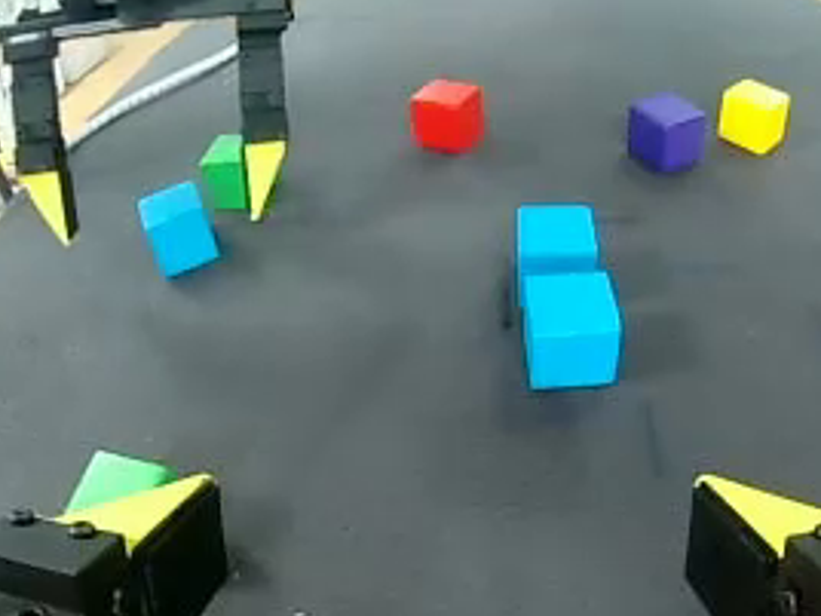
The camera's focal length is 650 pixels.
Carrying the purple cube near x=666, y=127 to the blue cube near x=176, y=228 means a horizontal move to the left in the frame.
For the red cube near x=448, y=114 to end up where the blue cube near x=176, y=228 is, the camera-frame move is 12.4 centimeters left, 6.4 centimeters down and 7.0 centimeters back.
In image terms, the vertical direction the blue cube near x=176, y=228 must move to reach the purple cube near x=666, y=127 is up.
